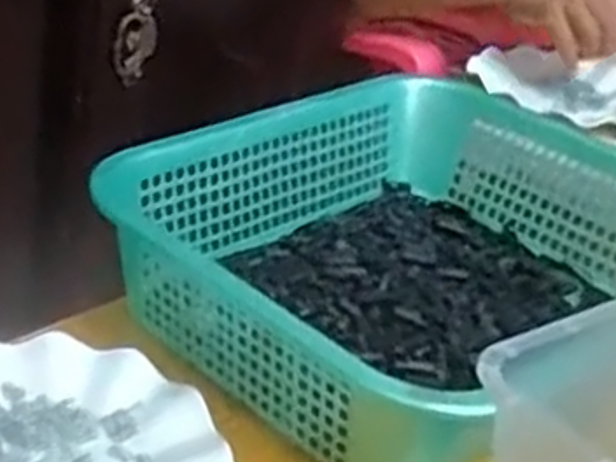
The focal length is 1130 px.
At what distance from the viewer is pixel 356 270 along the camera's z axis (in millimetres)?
807

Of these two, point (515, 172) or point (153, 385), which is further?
point (515, 172)

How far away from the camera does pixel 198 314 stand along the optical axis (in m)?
0.663

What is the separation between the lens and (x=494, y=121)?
3.061 feet

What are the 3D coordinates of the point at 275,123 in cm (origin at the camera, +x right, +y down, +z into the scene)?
(-2.4, -7.9, 82.9)

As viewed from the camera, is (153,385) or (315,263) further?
(315,263)

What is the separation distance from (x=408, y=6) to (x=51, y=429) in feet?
2.542

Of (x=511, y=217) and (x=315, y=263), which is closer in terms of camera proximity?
(x=315, y=263)

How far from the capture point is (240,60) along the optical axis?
1.126 m

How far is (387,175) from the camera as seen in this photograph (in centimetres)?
94.6

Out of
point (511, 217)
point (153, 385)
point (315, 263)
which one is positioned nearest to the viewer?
point (153, 385)

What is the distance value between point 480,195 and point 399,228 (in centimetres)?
8.8

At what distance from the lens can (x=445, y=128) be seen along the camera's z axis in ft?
3.104

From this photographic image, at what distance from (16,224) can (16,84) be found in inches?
6.10

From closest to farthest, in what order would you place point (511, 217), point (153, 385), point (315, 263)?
point (153, 385), point (315, 263), point (511, 217)

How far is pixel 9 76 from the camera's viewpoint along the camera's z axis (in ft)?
3.157

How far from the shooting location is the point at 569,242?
90.1cm

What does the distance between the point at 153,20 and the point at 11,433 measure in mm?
495

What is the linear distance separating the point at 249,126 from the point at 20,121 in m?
0.294

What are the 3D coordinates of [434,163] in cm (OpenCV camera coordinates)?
(10.2, -5.7, 96.0)

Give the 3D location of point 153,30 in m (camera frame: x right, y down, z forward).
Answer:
(-0.140, -0.182, 1.010)

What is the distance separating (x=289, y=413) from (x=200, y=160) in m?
0.204

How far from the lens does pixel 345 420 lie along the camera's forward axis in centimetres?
61.7
